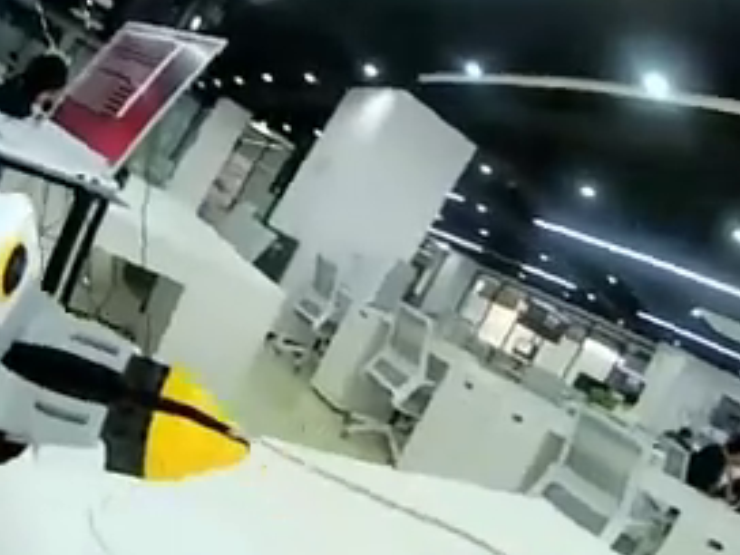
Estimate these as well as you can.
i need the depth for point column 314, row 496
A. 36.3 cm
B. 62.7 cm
B
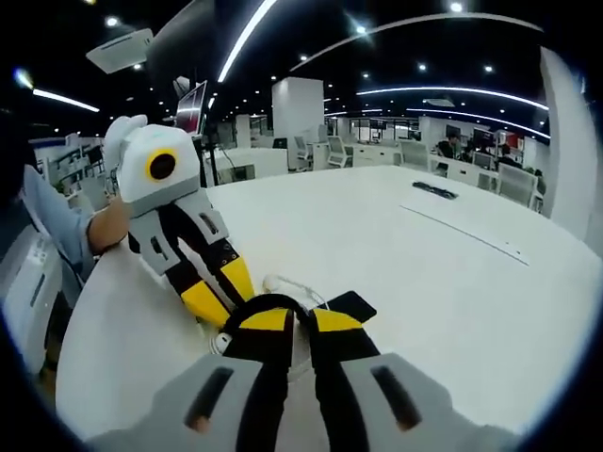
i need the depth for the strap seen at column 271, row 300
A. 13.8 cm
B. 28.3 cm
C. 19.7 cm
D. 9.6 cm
A
